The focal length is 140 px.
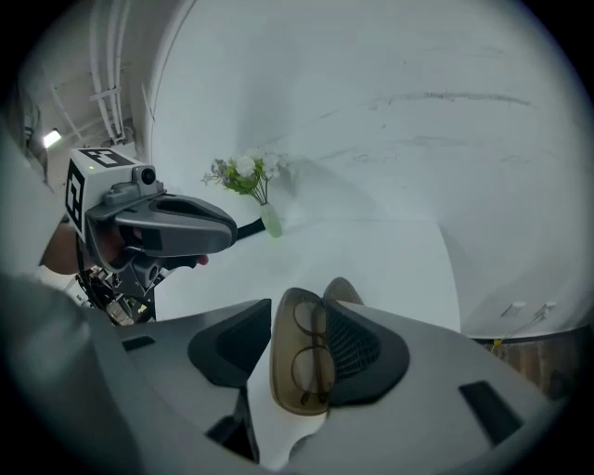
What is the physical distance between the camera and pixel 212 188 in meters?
0.788

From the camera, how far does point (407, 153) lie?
0.806ft

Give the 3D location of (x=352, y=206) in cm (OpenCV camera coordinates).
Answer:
(16.5, -8.6, 40.6)

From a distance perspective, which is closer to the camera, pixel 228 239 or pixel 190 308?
pixel 228 239

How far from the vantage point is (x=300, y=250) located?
40.2cm

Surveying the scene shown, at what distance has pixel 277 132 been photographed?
0.383 m

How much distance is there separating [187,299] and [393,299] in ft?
2.025

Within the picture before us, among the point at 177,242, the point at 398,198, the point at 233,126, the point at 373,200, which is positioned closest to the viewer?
the point at 177,242

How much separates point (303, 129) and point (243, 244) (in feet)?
1.518

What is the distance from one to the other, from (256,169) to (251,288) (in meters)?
0.310

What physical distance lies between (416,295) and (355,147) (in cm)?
35.1

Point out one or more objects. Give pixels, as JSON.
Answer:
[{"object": "glasses", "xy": [311, 348]}]

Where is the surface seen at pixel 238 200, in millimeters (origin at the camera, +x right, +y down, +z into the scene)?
(-305, -174, 683)

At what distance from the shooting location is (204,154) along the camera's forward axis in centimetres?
63.5

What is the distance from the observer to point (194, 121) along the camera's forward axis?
526 millimetres

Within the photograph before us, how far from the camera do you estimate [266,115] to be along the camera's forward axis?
0.360 metres

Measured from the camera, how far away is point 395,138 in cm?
24.2

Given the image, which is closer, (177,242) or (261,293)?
(177,242)
